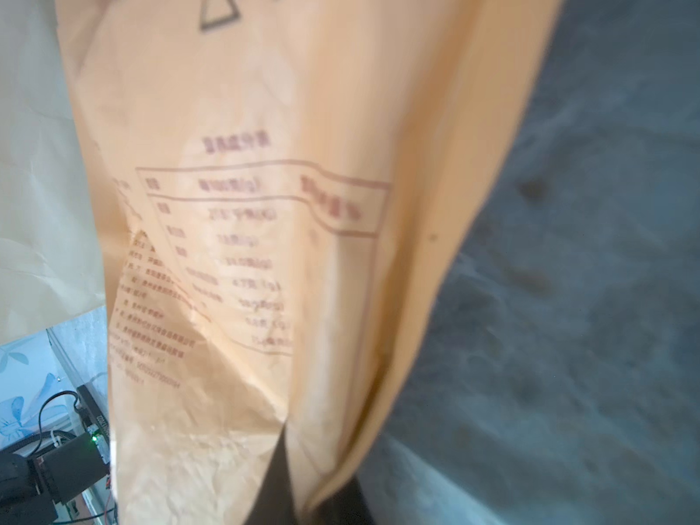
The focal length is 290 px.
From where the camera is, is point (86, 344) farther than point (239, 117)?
Yes

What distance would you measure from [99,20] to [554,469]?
0.15 m

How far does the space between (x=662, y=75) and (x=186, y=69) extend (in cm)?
8.2

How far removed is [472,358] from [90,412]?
54.2cm

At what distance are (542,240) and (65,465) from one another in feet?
1.79

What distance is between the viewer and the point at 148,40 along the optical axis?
0.06m

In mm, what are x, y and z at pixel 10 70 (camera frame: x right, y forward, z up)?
(-158, 118, 84)

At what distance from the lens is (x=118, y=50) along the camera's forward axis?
0.227 feet

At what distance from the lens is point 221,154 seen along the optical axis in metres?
0.06

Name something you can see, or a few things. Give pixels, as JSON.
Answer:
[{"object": "orange-tan snack pouch", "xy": [276, 227]}]

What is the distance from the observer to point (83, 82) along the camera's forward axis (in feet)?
0.26

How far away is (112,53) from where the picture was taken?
0.07m

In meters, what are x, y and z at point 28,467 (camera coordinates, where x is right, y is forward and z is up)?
(-0.404, 0.321, -0.241)

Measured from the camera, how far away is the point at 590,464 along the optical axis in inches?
2.64

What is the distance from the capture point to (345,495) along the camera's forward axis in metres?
0.06

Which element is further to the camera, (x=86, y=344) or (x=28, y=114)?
(x=86, y=344)

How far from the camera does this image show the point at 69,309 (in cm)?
18.1

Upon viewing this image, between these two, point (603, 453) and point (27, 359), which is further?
point (27, 359)
